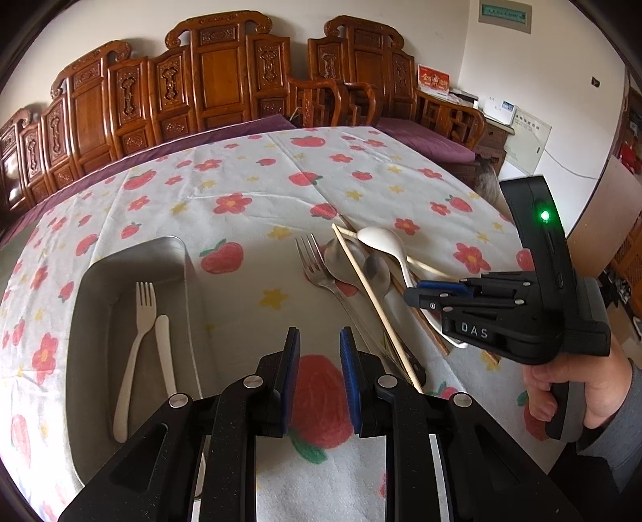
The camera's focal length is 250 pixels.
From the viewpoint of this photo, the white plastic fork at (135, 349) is 16.4cm away.
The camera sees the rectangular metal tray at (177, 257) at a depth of 20.4cm.
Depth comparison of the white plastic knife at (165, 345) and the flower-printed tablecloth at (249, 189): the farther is the flower-printed tablecloth.
